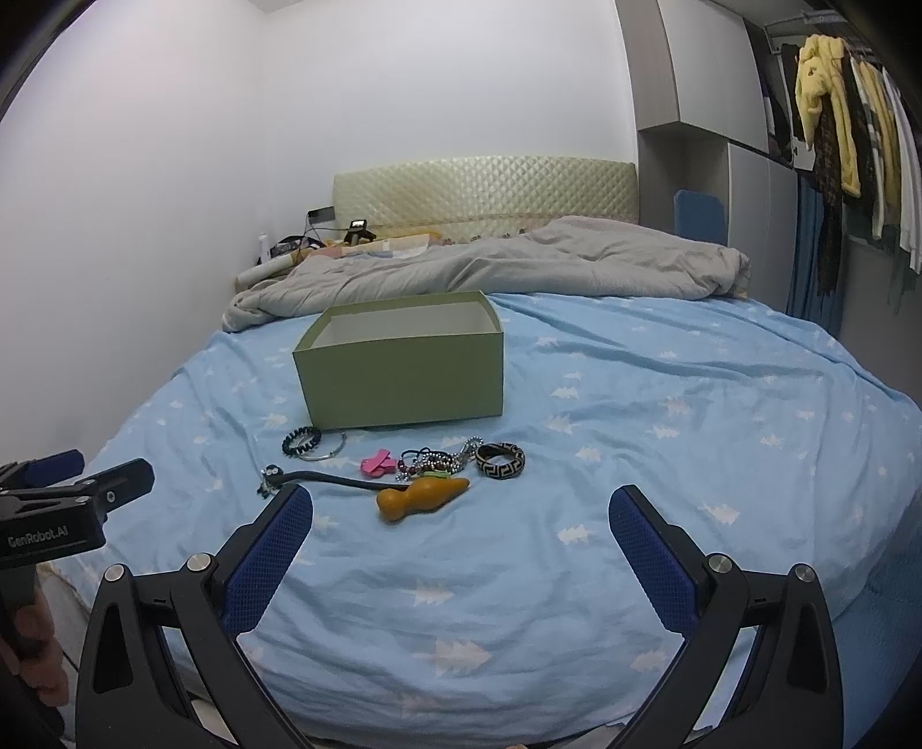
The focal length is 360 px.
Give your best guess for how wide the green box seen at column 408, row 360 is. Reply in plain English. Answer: Around 23.1 centimetres across.
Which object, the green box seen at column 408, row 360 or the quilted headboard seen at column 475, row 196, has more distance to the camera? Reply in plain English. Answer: The quilted headboard is the more distant one.
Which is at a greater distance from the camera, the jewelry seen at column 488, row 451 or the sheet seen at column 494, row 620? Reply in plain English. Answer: The farther one is the jewelry.
